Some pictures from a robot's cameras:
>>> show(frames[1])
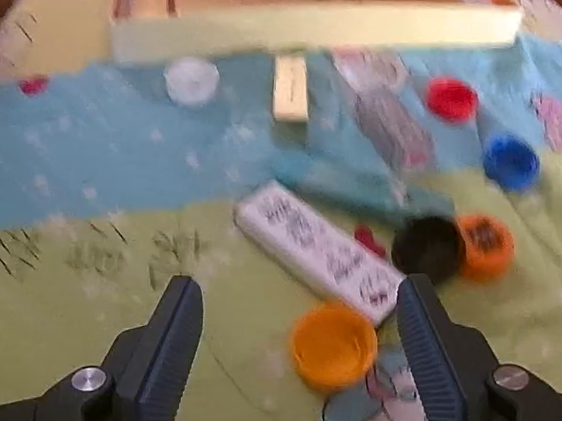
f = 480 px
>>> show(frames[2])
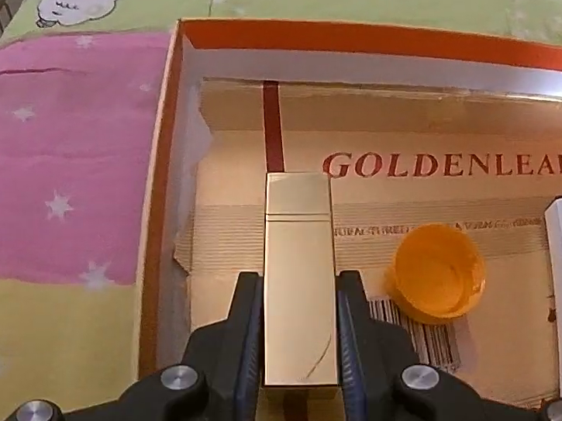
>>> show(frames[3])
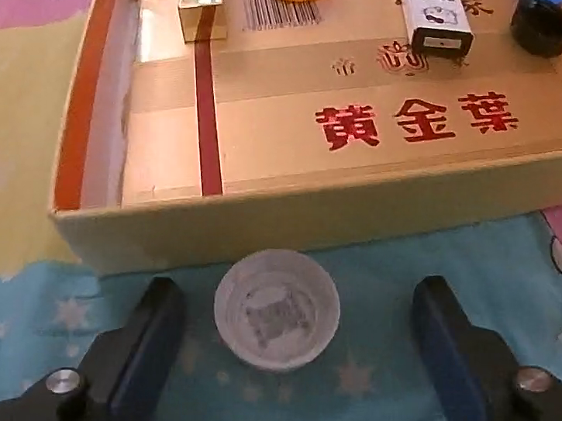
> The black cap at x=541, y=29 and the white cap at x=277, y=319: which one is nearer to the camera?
The white cap.
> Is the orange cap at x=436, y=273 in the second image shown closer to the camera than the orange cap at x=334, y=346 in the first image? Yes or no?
Yes.
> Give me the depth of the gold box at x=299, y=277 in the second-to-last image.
11.6 cm.
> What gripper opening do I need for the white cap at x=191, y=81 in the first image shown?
3.1 cm.
